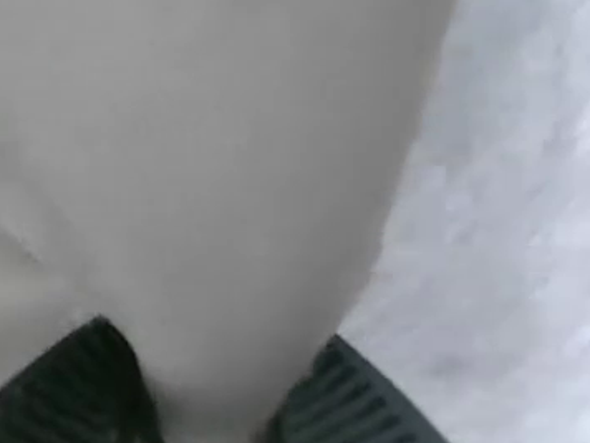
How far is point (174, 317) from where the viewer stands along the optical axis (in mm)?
119

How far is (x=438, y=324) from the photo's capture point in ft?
0.711

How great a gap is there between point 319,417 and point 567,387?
16.6 cm

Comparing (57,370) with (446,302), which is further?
(446,302)

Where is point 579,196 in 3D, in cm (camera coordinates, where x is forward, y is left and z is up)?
(21.4, -7.9, 0.7)

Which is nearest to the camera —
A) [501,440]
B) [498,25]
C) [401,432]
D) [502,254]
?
[401,432]

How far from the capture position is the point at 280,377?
0.370 feet

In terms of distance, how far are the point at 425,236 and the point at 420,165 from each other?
0.071 feet

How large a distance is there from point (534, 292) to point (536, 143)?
0.151 ft

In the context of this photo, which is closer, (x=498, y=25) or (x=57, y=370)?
(x=57, y=370)

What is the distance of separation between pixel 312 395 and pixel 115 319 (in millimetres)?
37

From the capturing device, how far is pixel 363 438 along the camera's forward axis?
0.094 m

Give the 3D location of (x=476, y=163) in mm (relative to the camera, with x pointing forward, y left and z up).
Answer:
(197, -47, 15)

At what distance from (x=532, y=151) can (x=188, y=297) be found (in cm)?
11.8

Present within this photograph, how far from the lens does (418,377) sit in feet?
0.721

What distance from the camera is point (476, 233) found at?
20.7 centimetres

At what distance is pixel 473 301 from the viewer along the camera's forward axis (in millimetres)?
217

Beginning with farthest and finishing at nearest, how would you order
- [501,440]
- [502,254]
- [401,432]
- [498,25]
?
[501,440]
[502,254]
[498,25]
[401,432]

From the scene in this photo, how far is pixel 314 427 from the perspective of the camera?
0.315 ft

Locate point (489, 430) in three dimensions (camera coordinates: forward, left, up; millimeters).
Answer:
(242, -60, -64)

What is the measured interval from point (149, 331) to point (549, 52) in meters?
0.127

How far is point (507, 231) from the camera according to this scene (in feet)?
0.691

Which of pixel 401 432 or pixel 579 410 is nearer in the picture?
pixel 401 432
